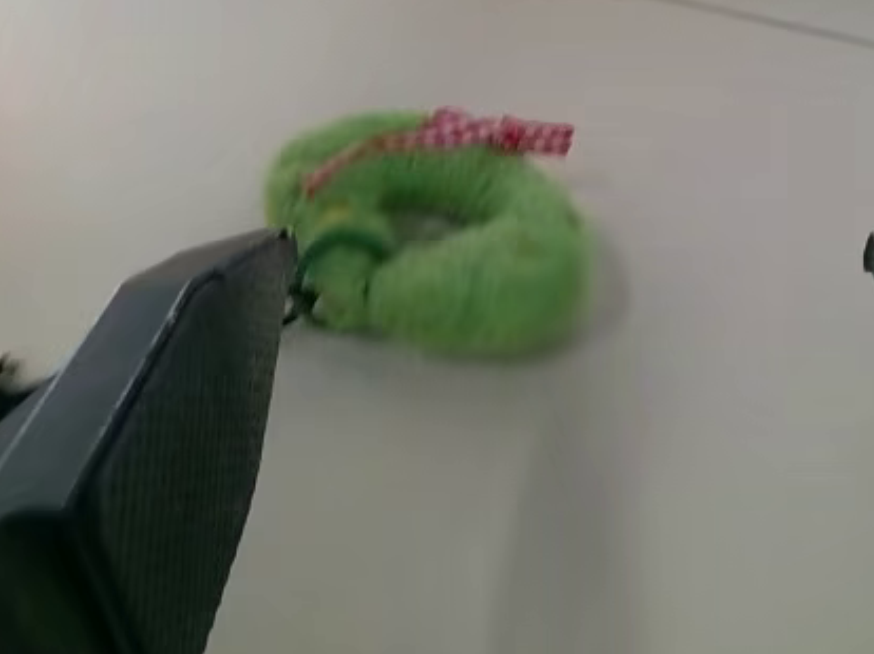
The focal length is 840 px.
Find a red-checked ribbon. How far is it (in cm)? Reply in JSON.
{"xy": [448, 131], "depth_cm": 19.1}
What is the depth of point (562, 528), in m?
0.14
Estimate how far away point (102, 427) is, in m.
0.06
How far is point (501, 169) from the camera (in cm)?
18.9
